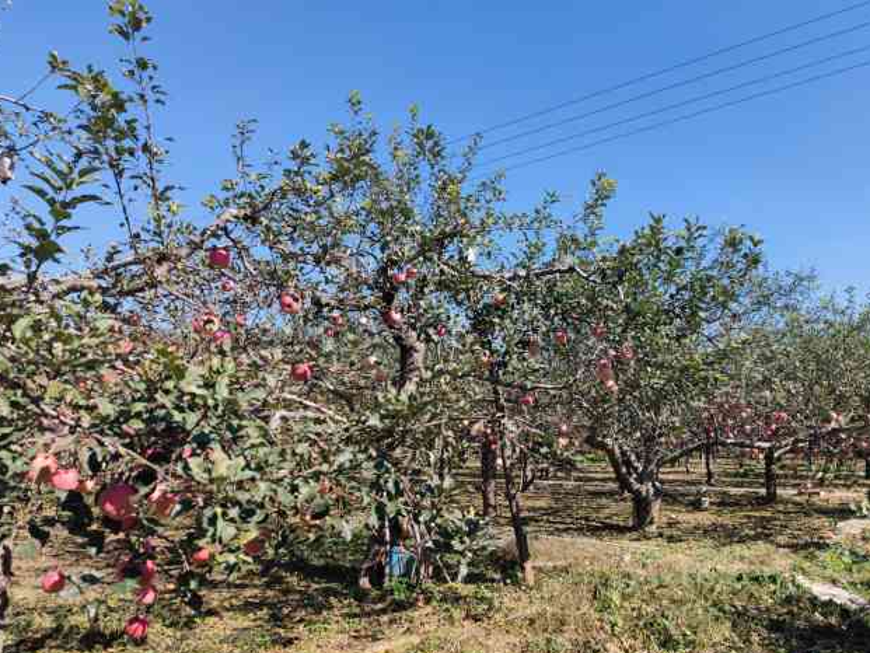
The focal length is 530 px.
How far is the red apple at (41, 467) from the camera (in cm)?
212.9
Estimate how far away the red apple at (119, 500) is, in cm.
226.4
